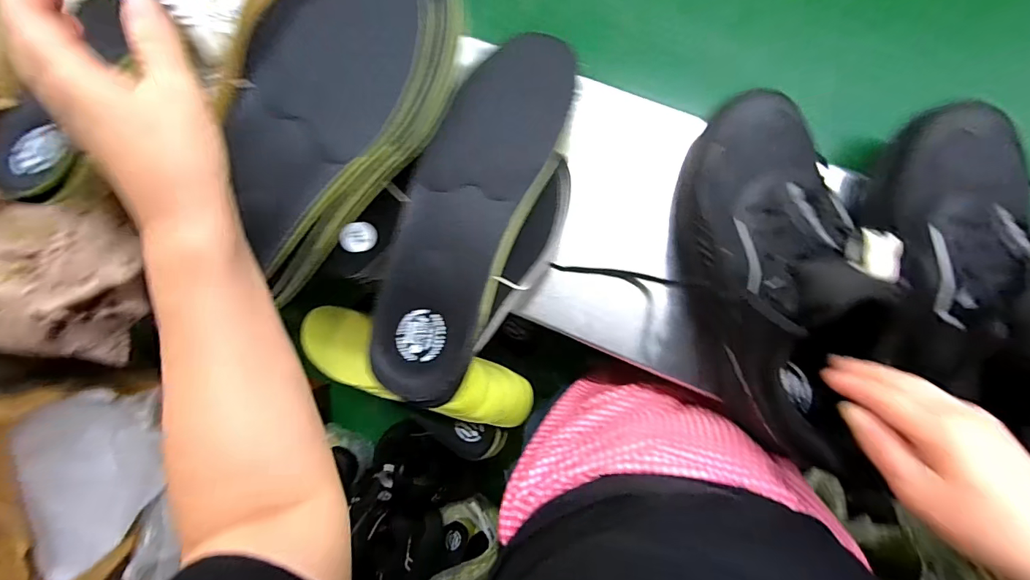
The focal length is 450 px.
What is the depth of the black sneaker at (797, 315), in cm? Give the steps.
Edges: (740, 92), (871, 494)
Actual span parallel to the image plane ≈ 32.1 cm
Apparent span = sqrt((871 - 740)^2 + (494 - 92)^2) = 423 px
Distance from the camera = focal length * actual span / apparent span = 450 * 32.1 / 423 = 34.1 cm
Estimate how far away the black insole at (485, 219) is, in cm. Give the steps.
Edges: (536, 32), (402, 399)
Actual span parallel to the image plane ≈ 31.8 cm
Apparent span = sqrt((536 - 402)^2 + (399 - 32)^2) = 391 px
Distance from the camera = focal length * actual span / apparent span = 450 * 31.8 / 391 = 36.6 cm
